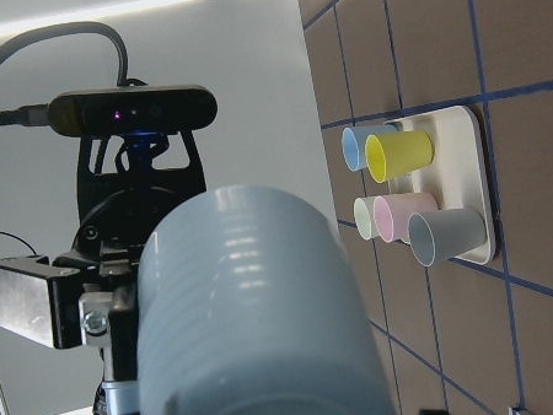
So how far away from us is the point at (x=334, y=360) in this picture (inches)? 5.1 in
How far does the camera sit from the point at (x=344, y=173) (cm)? 133.6 cm
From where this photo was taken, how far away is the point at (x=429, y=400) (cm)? 112.3 cm
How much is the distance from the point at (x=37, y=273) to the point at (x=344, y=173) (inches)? 45.5 in
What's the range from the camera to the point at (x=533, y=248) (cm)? 71.0 cm
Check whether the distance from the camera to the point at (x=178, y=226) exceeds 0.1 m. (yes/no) Yes
